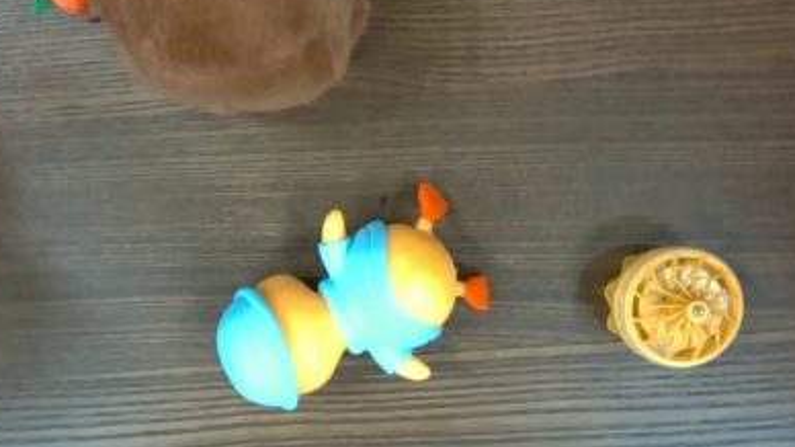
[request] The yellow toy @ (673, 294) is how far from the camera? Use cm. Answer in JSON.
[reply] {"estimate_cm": 27.6}
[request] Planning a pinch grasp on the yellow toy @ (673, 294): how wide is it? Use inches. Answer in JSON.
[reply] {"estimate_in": 2.1}
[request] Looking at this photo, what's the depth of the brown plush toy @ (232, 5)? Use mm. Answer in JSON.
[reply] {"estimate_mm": 214}
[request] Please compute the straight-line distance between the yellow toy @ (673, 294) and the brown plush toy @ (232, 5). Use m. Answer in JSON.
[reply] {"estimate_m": 0.209}
